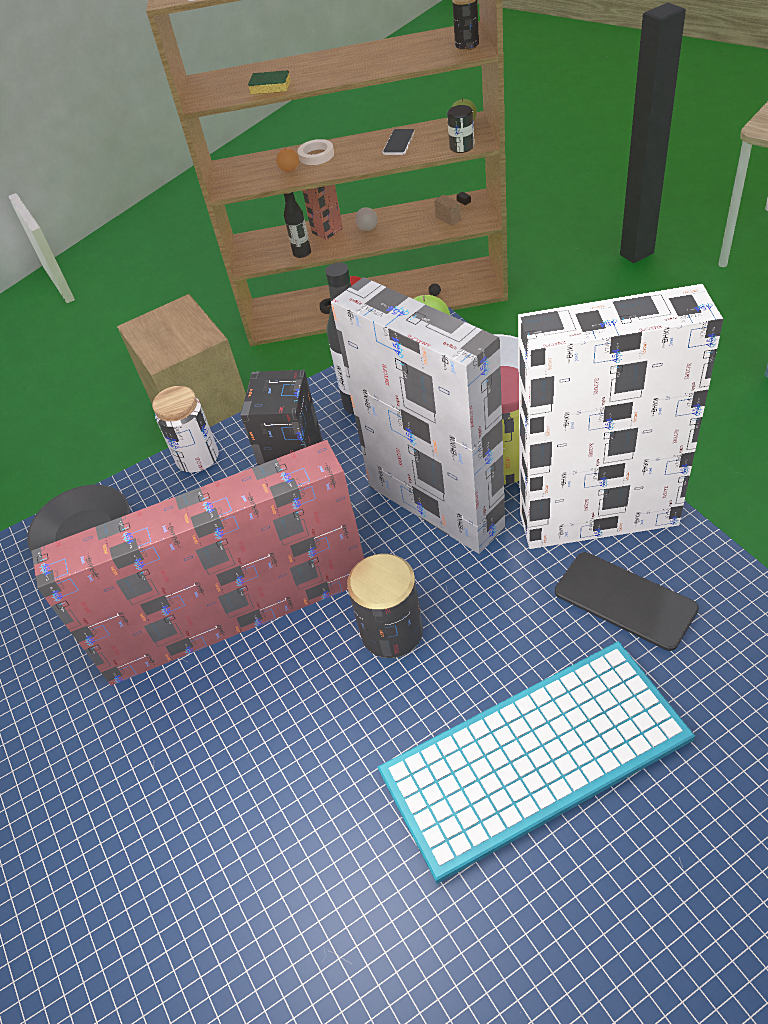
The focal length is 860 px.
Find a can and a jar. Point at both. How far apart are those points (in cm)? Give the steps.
Can: at (386, 605), depth ≈ 91.3 cm
Jar: at (185, 428), depth ≈ 116.1 cm
Offset in the image plane ≈ 34.3 cm
Depth offset = 116.1 − 91.3 = 24.8 cm
Total distance = √(offset in the image plane² + depth offset²) = √(34.3² + 24.8²) = 42.3 cm
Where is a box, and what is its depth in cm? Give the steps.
Position in the image: (204, 563)
Edges: (62, 621), (353, 512)
Apparent size = √((353 − 62)² + (621 − 512)²) = 311 px
Real size ≈ 33.2 cm
Distance = focal length × real size / apparent size = 860 × 33.2 / 311 = 91.8 cm
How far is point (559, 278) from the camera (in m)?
2.96
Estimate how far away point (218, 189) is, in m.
2.57
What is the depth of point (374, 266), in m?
3.14
